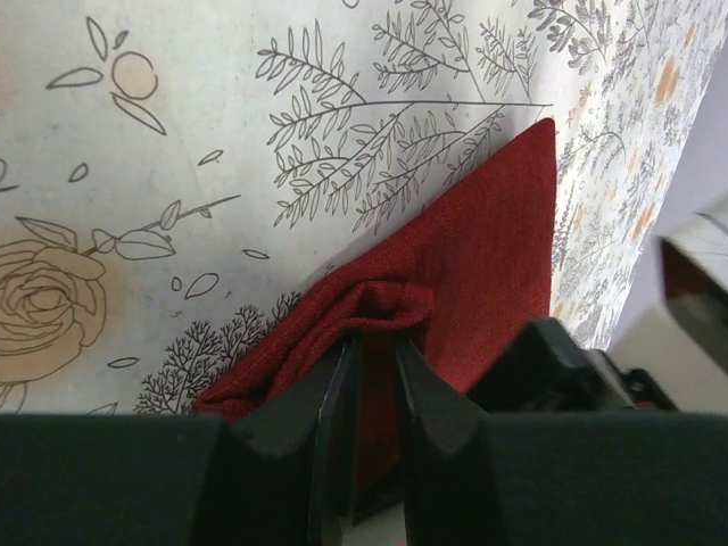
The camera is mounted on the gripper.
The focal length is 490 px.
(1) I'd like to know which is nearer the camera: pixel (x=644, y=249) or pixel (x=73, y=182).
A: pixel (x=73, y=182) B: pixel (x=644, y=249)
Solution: A
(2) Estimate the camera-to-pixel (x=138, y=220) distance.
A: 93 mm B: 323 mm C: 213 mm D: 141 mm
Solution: A
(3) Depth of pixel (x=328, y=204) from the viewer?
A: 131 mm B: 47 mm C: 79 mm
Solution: A
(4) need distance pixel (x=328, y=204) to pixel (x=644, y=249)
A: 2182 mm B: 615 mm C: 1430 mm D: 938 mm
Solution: B
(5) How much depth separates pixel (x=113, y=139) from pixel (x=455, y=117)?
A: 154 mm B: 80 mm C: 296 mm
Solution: B
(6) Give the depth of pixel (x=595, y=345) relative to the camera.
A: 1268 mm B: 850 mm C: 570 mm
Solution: C
